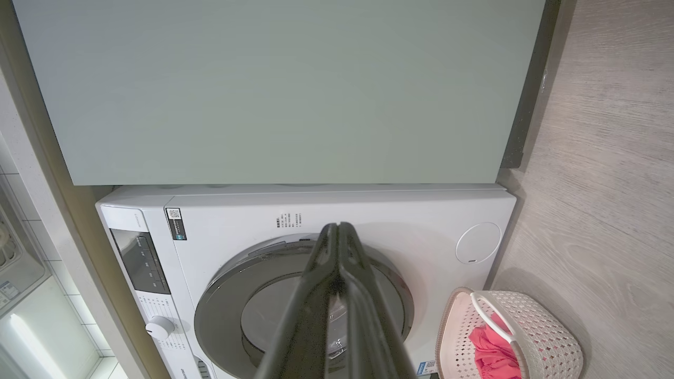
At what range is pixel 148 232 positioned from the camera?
1.583 feet

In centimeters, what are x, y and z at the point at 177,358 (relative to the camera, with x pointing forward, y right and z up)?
(64.8, -40.9, -38.0)

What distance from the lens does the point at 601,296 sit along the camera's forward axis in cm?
41.3

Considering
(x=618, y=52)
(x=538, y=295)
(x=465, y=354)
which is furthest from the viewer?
(x=465, y=354)

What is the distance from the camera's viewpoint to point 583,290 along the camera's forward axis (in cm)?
44.4

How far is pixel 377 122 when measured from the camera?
456 mm

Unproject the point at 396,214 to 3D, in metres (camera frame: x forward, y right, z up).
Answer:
(0.525, 0.121, -0.008)

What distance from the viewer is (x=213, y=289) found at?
0.50 meters

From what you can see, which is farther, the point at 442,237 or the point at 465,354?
the point at 465,354

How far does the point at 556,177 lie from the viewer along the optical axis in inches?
19.47

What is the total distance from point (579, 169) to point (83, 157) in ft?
2.83

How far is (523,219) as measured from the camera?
577 mm

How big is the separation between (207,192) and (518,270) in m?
0.70

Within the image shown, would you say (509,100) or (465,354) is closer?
(509,100)

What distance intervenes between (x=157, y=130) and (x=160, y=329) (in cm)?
44.6

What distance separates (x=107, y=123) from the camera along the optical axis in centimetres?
39.9

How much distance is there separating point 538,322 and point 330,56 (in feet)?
1.94

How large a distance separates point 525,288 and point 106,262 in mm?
910

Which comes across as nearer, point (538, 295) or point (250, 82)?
point (250, 82)

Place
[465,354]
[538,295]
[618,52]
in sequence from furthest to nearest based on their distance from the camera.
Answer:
1. [465,354]
2. [538,295]
3. [618,52]

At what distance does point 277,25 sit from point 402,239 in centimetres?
44.5

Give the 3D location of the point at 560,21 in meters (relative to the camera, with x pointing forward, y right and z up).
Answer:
(0.467, 0.429, 0.363)

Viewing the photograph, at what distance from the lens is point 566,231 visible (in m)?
0.48
